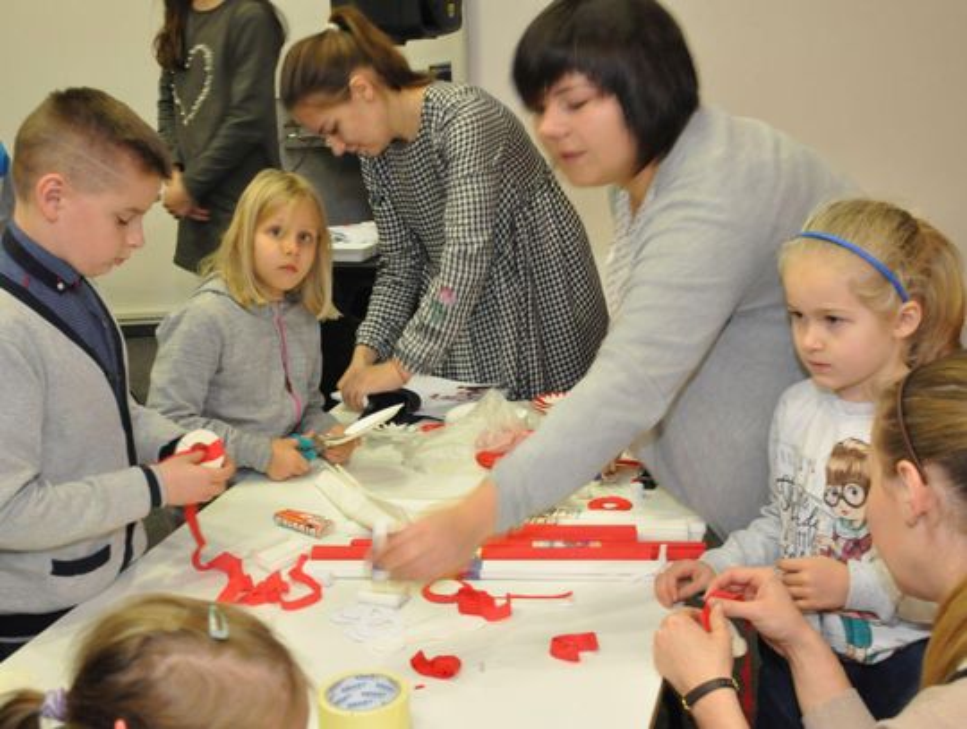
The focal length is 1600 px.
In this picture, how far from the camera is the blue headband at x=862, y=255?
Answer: Estimated at 6.8 feet.
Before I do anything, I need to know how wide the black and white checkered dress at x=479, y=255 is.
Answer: 1.3 feet
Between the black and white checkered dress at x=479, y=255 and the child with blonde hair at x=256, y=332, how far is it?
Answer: It comes to 1.3 feet.
